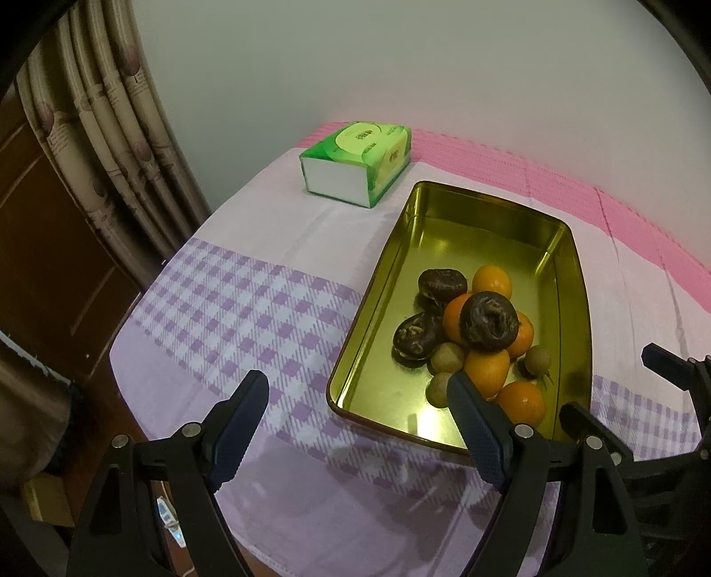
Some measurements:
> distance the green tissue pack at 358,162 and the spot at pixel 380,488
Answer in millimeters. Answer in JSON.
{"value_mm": 304}
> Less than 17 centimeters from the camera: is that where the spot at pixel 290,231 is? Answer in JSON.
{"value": false}
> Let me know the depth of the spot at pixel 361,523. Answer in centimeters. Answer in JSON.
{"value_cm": 14.3}
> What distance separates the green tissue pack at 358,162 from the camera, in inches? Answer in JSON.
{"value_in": 10.7}
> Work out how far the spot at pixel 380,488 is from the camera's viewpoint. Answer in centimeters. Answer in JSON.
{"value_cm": 15.7}
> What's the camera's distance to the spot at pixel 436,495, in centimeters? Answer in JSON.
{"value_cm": 15.0}
